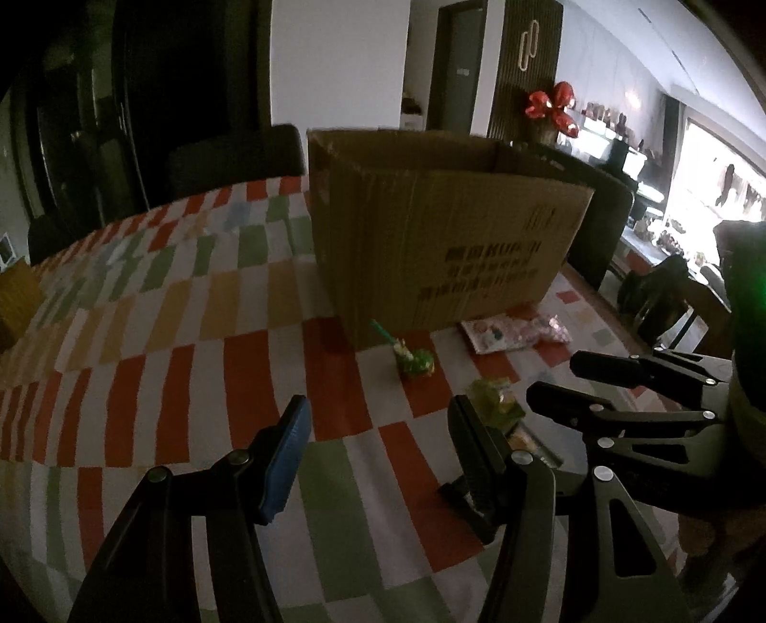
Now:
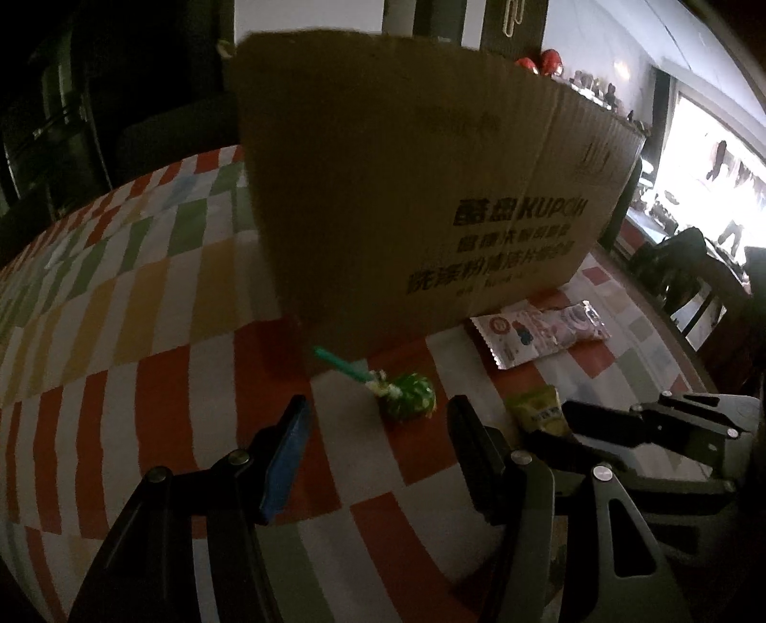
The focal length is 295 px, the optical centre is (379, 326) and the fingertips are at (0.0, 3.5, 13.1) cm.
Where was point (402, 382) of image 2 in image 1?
[414, 351]
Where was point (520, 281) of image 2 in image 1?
[495, 297]
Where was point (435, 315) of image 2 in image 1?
[436, 316]
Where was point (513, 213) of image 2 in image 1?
[482, 253]
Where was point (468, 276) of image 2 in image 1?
[456, 291]
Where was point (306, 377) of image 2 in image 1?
[353, 352]
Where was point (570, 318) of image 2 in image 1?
[535, 325]
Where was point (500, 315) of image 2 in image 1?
[481, 320]
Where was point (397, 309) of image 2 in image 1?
[411, 309]
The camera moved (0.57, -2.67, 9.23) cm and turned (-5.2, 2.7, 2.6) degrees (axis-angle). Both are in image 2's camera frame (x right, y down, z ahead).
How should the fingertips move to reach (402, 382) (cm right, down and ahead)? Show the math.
Same point in image 1: (414, 351)
Lens distortion: small
Corrected for the turn = (414, 351) rotated by (5.2, -2.7, -2.6) degrees = (400, 323)
Disparity in y = 323 − 382 = -59 px
Pixels from centre = 323 − 326 = -3 px
Depth = (focal length × move down − pixels from centre × move ahead) ÷ disparity = (295 × (-2.67) − (-3) × 9.23) ÷ (-59) = (-787.65 − (-27.69)) ÷ (-59) = -759.96 ÷ (-59) = 12.9 cm
Right of the camera = (x − centre x) × depth ÷ focal length = (402 − 379) × 12.9 ÷ 295 = 1.0 cm
Down from the camera = (y − centre y) × depth ÷ focal length = (382 − 326) × 12.9 ÷ 295 = 2.4 cm
Offset = (right, down, depth) − fingertips = (1.0, 2.4, 12.9) − (0.0, 3.5, 13.1) = (1.0, -1.1, -0.2) cm
Between the fingers? yes
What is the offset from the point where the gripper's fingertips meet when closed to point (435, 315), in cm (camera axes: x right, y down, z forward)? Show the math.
Same point in image 1: (436, 316)
Lens distortion: small
Corrected for the turn = (436, 316) rotated by (5.2, -2.7, -2.6) degrees = (421, 287)
Disparity in y = 287 − 315 = -28 px
Pixels from centre = 287 − 326 = -39 px
Depth = (focal length × move down − pixels from centre × move ahead) ÷ disparity = (295 × (-2.67) − (-39) × 9.23) ÷ (-28) = (-787.65 − (-359.97)) ÷ (-28) = -427.68 ÷ (-28) = 15.3 cm
Right of the camera = (x − centre x) × depth ÷ focal length = (435 − 379) × 15.3 ÷ 295 = 2.9 cm
Down from the camera = (y − centre y) × depth ÷ focal length = (315 − 326) × 15.3 ÷ 295 = -0.6 cm
Offset = (right, down, depth) − fingertips = (2.9, -0.6, 15.3) − (0.0, 3.5, 13.1) = (2.9, -4.1, 2.2) cm
Between the fingers? no
